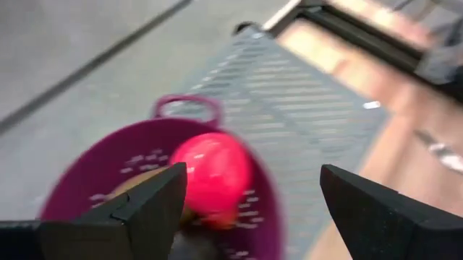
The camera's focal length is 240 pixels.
pixel of the red ball	(210,173)
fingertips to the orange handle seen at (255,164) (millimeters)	orange handle not found
the purple colander bowl seen at (86,180) left-right relation to gripper	left
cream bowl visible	false
